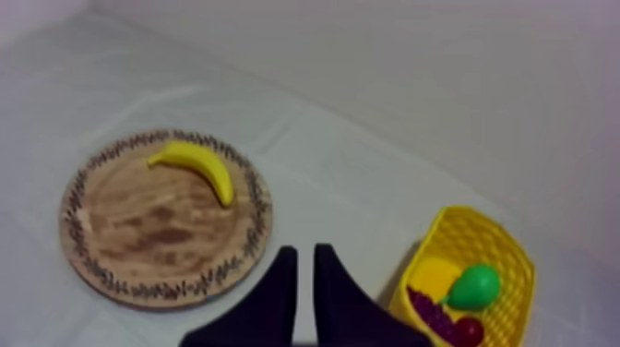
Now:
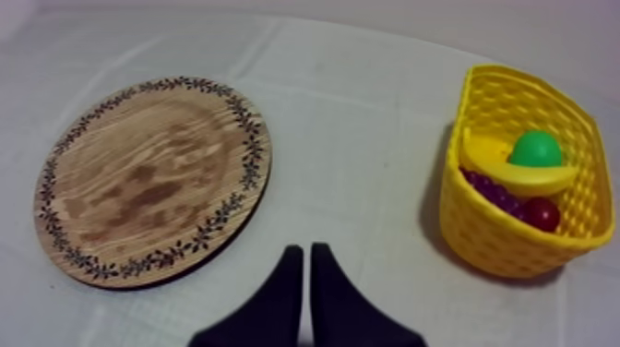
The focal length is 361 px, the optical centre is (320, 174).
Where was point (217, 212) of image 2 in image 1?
[218, 267]
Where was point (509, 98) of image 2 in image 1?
[471, 234]
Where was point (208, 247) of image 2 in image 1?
[206, 293]
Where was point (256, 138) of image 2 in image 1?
[261, 216]
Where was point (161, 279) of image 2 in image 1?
[164, 306]
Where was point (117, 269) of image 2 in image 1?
[128, 288]
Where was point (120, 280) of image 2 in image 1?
[129, 297]
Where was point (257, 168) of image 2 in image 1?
[258, 241]
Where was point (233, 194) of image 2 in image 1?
[234, 256]
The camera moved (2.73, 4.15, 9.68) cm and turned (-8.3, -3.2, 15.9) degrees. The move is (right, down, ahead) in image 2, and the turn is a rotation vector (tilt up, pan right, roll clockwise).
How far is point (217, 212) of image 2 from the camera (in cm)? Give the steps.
Match in image 1: (218, 267)
Lens distortion: small
Without the rotation = (218, 267) rotated by (8.3, 3.2, -15.9) degrees = (263, 233)
Shift in x = 263 - 217 = 46 px
Pixels from centre = 263 - 320 = -57 px
Depth = (focal length × move right - pixels from centre × move ahead) / shift = (361 × 2.73 - (-57) × 9.68) / 46 = (985.53 - (-551.76)) / 46 = 1537.29 / 46 = 33.4 cm
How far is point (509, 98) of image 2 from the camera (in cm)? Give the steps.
Match in image 1: (471, 234)
Lens distortion: too large to triangulate
Depth by eye ≈ 37.4 cm
